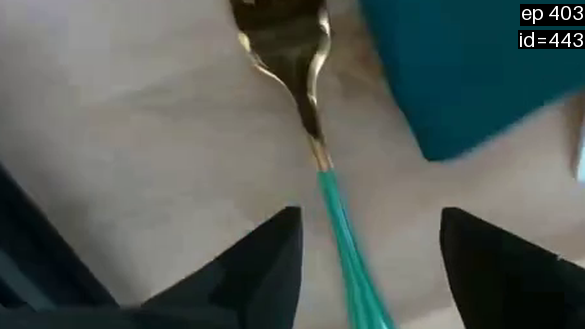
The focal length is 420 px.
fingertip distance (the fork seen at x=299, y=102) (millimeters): 51
